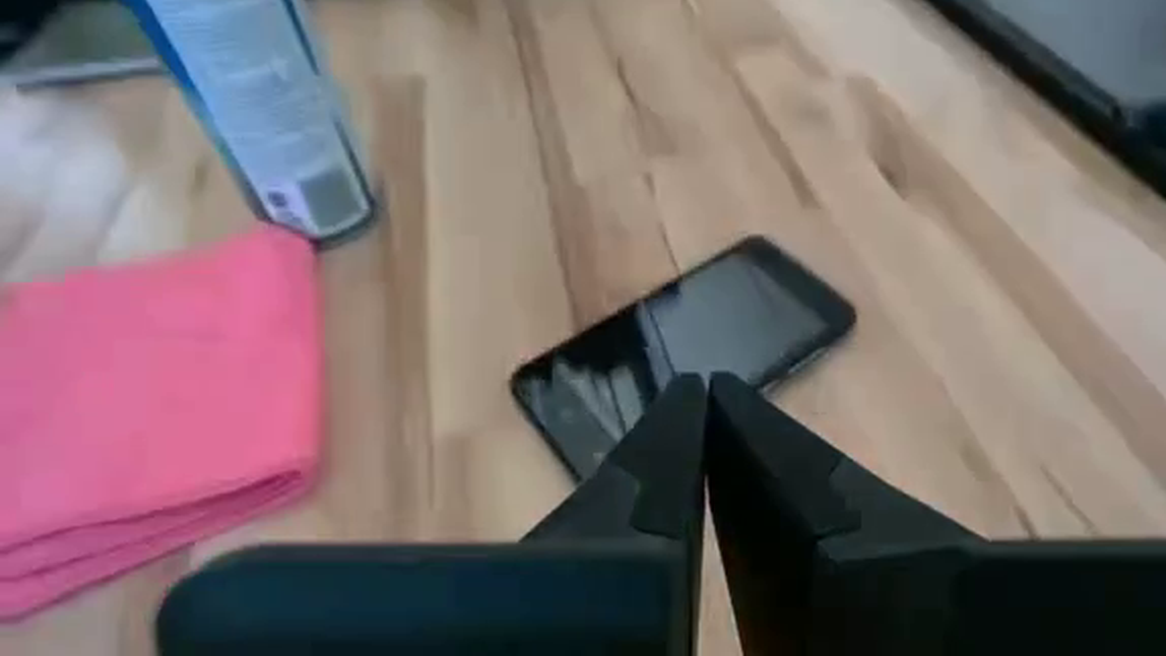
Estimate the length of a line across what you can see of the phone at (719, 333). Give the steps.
Real span ≈ 15.2 cm
Opposite edges: (543, 434), (817, 278)
Span in the image = √((817 − 543)² + (434 − 278)²) = 315 px
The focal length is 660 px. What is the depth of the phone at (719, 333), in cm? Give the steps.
Depth = focal length × real span ÷ span in the image = 660 × 15.2 ÷ 315 = 31.8 cm
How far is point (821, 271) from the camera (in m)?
0.338
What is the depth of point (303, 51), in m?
0.298
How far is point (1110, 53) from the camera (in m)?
1.997
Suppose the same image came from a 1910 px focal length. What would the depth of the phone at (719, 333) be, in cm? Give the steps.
Depth = focal length × real span ÷ span in the image = 1910 × 15.2 ÷ 315 = 92.2 cm
